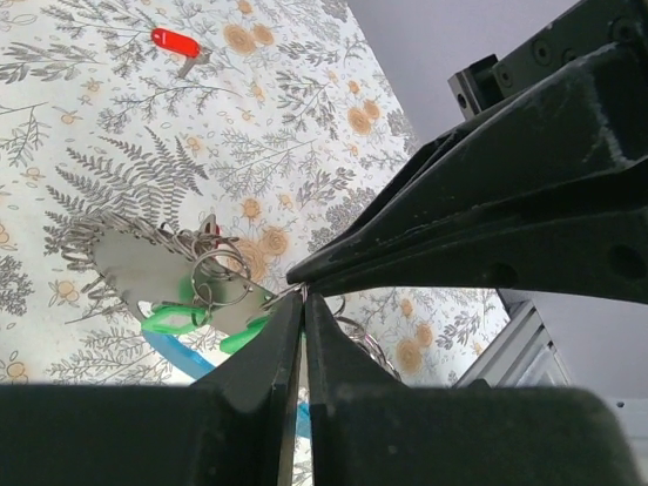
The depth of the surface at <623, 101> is 3 inches.
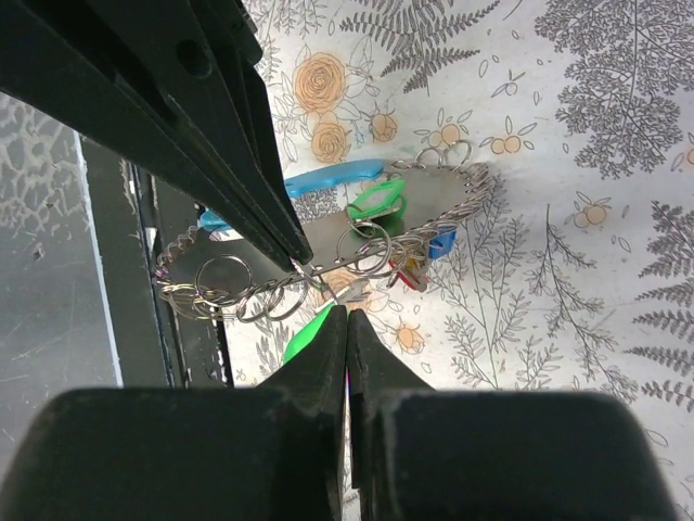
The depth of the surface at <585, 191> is 9 inches.
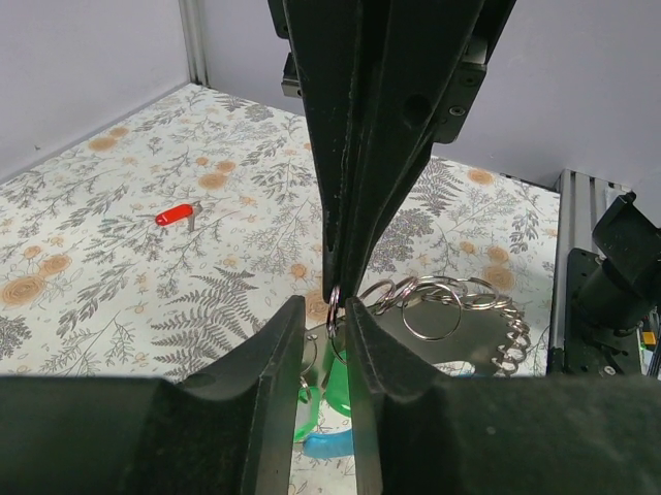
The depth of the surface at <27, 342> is 15 inches.
